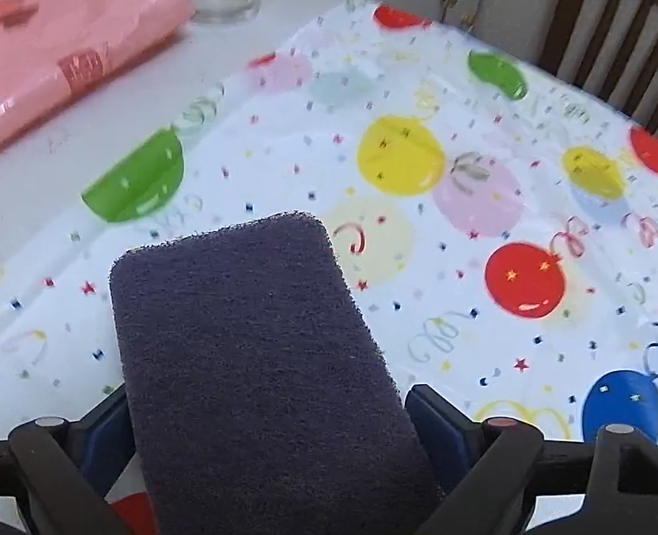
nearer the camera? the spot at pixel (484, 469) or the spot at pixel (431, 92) the spot at pixel (484, 469)
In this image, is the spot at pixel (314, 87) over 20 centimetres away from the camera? yes
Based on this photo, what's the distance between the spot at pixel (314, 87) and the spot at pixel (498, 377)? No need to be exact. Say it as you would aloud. seventeen centimetres
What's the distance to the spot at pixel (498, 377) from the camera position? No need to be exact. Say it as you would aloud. nineteen centimetres
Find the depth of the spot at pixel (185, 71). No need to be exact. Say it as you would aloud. twenty-seven centimetres
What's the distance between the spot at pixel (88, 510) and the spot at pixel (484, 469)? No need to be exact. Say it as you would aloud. six centimetres
